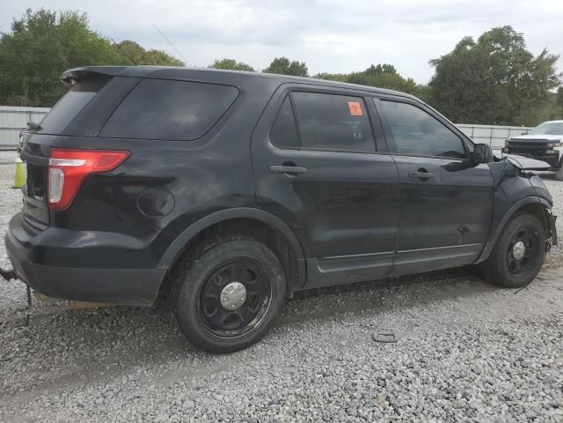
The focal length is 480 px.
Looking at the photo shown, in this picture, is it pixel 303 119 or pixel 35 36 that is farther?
pixel 35 36

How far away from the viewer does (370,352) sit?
3.24 meters

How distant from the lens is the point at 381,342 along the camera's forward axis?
3.40 metres

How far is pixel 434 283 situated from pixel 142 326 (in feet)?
9.30

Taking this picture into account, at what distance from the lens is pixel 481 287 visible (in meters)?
4.65

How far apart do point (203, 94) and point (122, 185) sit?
30.9 inches

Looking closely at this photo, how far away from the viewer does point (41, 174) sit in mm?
2719

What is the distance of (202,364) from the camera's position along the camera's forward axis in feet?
10.0

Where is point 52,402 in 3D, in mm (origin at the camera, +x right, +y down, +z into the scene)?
(-1262, 1049, 2619)

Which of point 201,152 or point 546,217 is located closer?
point 201,152

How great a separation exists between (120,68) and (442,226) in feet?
8.96

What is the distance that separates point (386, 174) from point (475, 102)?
48425 millimetres

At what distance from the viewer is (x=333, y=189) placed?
130 inches

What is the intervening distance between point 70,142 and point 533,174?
4.19m

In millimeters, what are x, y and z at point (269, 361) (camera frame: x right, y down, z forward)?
(-77, 979, 3102)

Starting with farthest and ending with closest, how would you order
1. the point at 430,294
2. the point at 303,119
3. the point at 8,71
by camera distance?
the point at 8,71
the point at 430,294
the point at 303,119

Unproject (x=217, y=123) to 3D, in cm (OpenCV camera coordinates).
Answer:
(-40, -55, 298)

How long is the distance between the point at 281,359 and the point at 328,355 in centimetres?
32

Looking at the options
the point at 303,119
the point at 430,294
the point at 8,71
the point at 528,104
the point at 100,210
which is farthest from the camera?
the point at 528,104

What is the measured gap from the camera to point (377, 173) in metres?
3.52

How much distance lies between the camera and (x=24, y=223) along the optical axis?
3012 mm

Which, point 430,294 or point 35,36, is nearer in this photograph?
point 430,294

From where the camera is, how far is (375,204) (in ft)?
11.5
